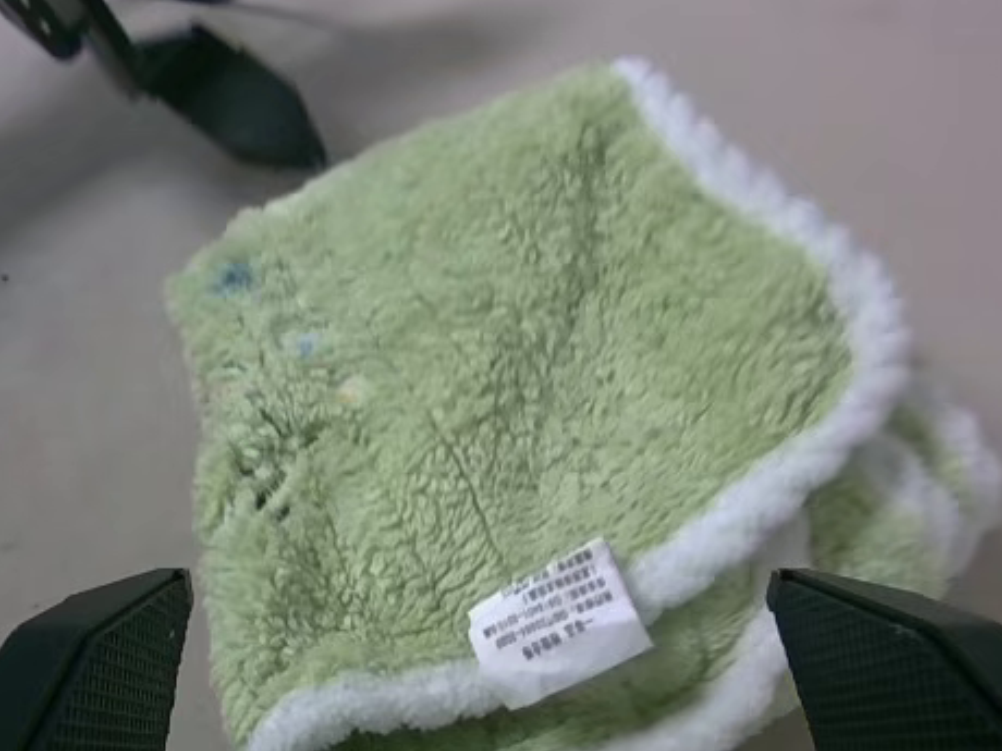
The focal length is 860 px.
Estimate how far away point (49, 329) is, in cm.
25.7
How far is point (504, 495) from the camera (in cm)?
14.6
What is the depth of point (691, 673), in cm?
13.4
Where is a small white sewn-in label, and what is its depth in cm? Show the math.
Location: (563, 630)
Endpoints: (477, 662), (627, 592)
Size in the image = √((627 − 477)² + (662 − 592)²) = 166 px
Actual size ≈ 2.4 cm
Distance = focal length × actual size / size in the image = 860 × 2.4 / 166 = 12.4 cm
